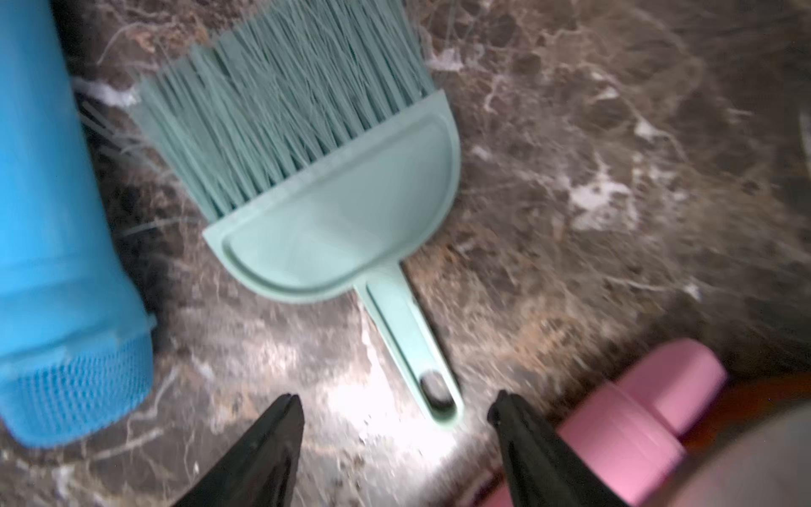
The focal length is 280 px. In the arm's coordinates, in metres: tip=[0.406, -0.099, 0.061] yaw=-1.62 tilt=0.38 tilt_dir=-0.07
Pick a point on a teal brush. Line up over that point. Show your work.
Teal brush: at (300, 125)
Going straight down, the gripper lands at: (398, 347)
Gap right in the image ≈ -0.045 m
Gap up in the image ≈ 0.099 m
Image right, in the arm's axes = (cos(yaw), sin(yaw)) = (cos(-1.62), sin(-1.62)) = (-0.049, -0.999)
Image up, in the arm's axes = (-sin(yaw), cos(yaw)) = (0.999, -0.049)
Move = gap right × image right + gap up × image up = -0.045 × (-0.049, -0.999) + 0.099 × (0.999, -0.049) = (0.101, 0.040) m
Goal = tip + move = (0.406, -0.099) + (0.101, 0.040) = (0.507, -0.059) m
Length of the move = √(0.101² + 0.040²) = 0.109 m
Lined up to begin with (within 0.02 m)? 0.109 ≥ 0.02, so no
